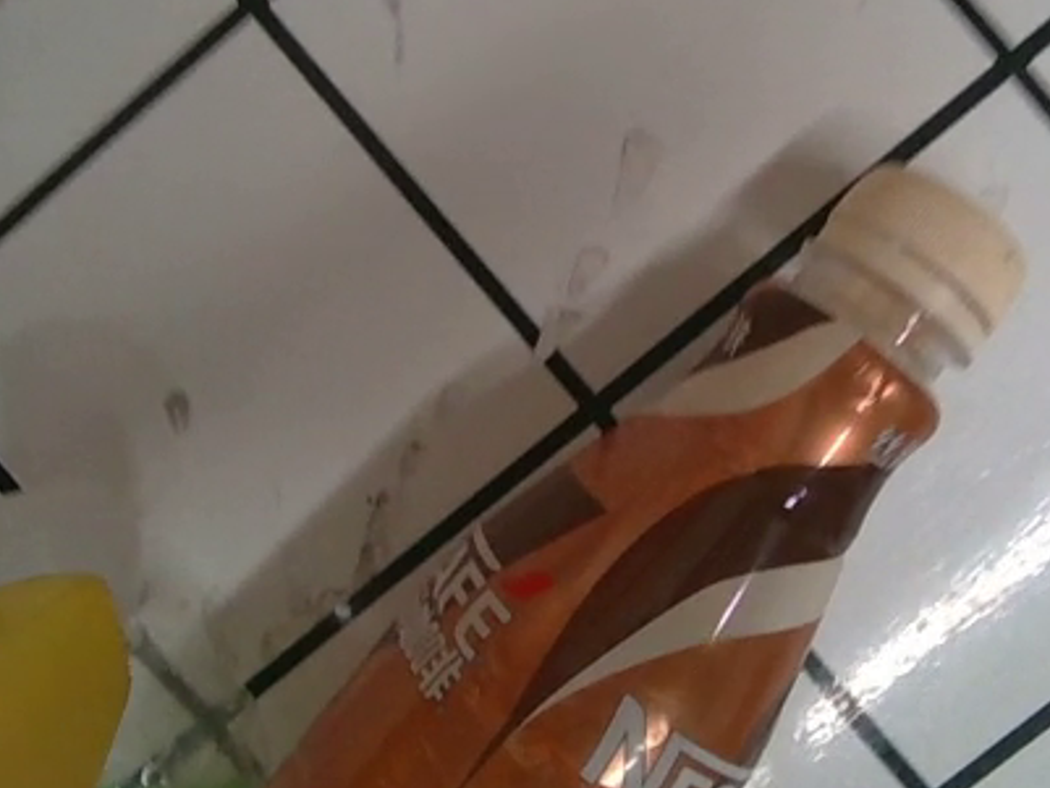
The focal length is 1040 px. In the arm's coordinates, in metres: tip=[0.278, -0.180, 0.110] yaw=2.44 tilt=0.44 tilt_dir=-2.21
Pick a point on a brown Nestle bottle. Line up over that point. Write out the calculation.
Brown Nestle bottle: pixel (669, 640)
Going straight down, the gripper lands at: (634, 469)
Error right in the picture ≈ 0.005 m
Error up in the picture ≈ -0.022 m
Picture right, in the arm's axes = (cos(yaw), sin(yaw)) = (cos(2.44), sin(2.44)) = (-0.764, 0.645)
Picture up, in the arm's axes = (-sin(yaw), cos(yaw)) = (-0.645, -0.764)
Move = error right * picture right + error up * picture up = 0.005 * (-0.764, 0.645) + (-0.022) * (-0.645, -0.764) = (0.010, 0.020) m
Target = tip + move = (0.278, -0.180) + (0.010, 0.020) = (0.288, -0.160) m
Distance to move = sqrt(0.010^2 + 0.020^2) = 0.022 m
Lined up before moving (within 0.02 m)? 0.022 >= 0.02, so no
